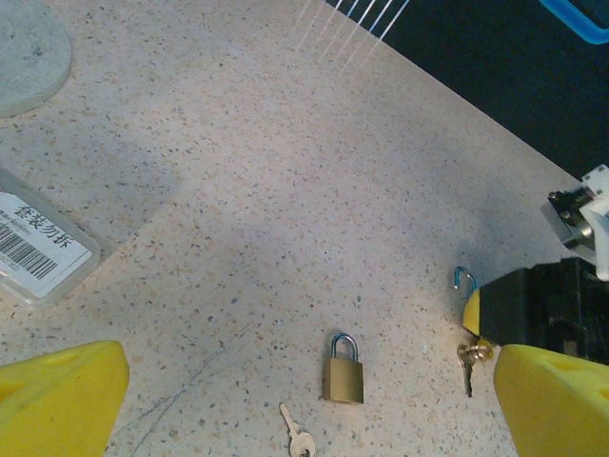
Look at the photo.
| the barcode label at (36, 253) range from camera (metres) | 0.17 |
| the small brass padlock at (344, 372) real-world length (metres) | 0.05 |
| the grey disc at (24, 43) distance to camera (metres) | 0.23 |
| viewer distance to the small brass padlock at (344, 372) (metres) | 0.23 |
| distance from camera to the loose silver key at (297, 439) (metres) | 0.20 |
